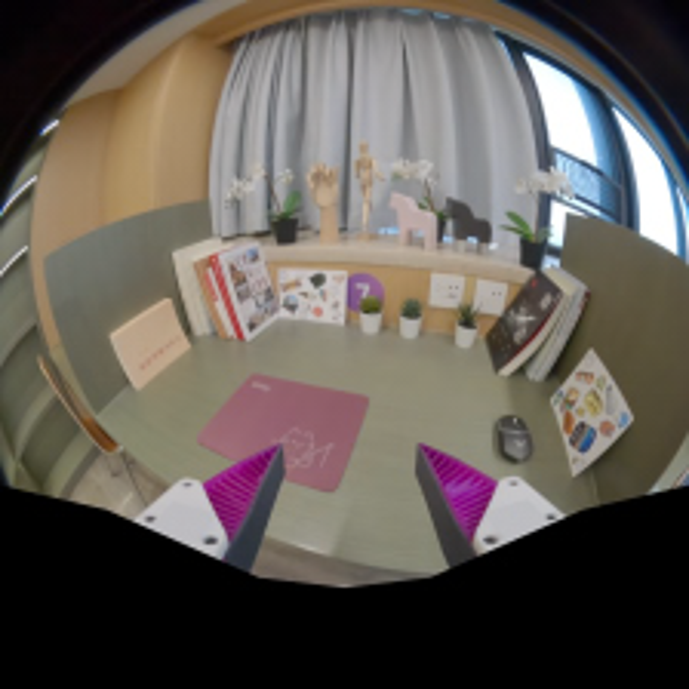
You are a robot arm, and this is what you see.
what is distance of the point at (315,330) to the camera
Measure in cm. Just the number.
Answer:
74.0
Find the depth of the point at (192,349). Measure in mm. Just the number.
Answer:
671
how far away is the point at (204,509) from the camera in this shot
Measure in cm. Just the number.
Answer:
7.6
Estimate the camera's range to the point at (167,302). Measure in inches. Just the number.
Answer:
23.8
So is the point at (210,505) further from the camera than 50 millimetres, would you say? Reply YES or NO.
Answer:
YES.
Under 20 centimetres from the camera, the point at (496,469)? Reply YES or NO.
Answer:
NO.
